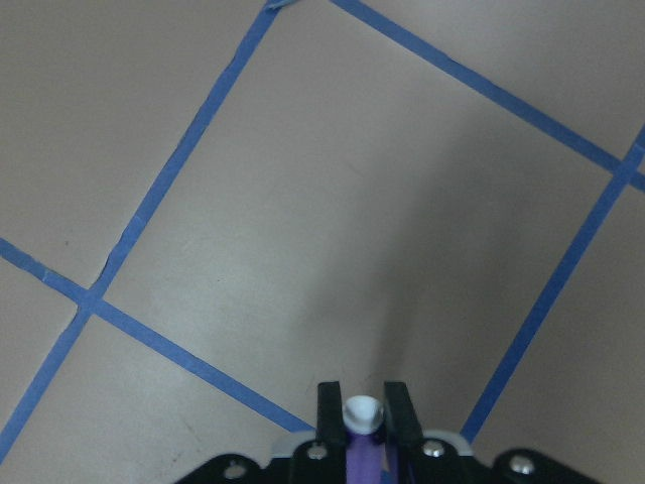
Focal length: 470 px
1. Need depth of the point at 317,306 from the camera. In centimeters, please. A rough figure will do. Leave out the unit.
29
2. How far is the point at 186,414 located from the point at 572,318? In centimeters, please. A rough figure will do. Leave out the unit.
25
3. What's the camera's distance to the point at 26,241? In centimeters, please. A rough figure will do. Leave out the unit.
29
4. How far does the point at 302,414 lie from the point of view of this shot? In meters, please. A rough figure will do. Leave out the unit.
0.29
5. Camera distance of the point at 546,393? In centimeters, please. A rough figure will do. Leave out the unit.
29
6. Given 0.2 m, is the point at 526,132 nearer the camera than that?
nope
